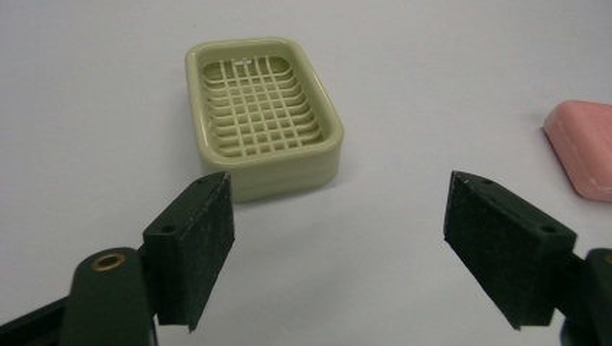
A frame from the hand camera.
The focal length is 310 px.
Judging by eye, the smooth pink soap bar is 20.7 centimeters from the camera.
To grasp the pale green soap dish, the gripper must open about 8.3 centimeters.
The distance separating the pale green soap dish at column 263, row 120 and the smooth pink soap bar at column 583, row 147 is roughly 21.4 centimeters.
